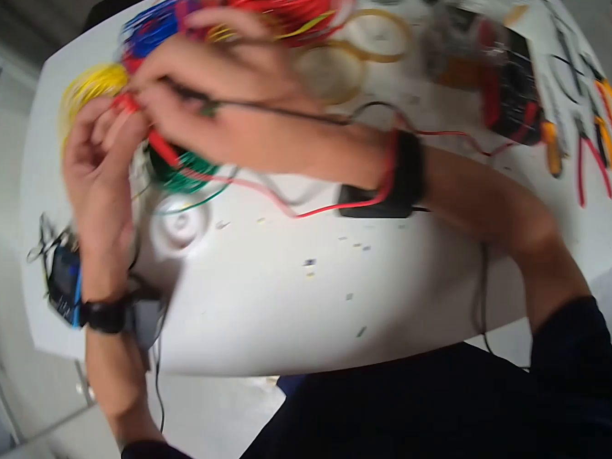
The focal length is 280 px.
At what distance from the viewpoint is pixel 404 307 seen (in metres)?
0.267

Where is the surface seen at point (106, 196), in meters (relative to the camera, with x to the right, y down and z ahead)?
(-0.161, -0.024, 0.185)

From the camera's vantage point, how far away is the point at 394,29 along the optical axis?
0.901ft

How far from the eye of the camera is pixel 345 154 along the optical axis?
0.608 feet

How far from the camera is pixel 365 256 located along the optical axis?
0.902 feet

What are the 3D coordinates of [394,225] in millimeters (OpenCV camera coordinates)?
(89, -3, 273)

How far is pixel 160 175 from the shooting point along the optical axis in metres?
0.282

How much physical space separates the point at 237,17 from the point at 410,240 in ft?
0.830

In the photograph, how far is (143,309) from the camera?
23.8 cm

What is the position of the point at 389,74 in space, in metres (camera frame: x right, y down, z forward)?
(0.099, -0.179, 0.281)

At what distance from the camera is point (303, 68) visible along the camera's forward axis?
27.7 centimetres

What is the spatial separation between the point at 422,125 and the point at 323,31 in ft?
0.552

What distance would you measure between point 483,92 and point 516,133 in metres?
0.065

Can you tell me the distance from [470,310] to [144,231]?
378 millimetres

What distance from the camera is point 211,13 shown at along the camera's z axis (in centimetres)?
15.1

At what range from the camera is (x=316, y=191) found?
281mm

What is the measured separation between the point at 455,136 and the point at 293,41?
219 mm
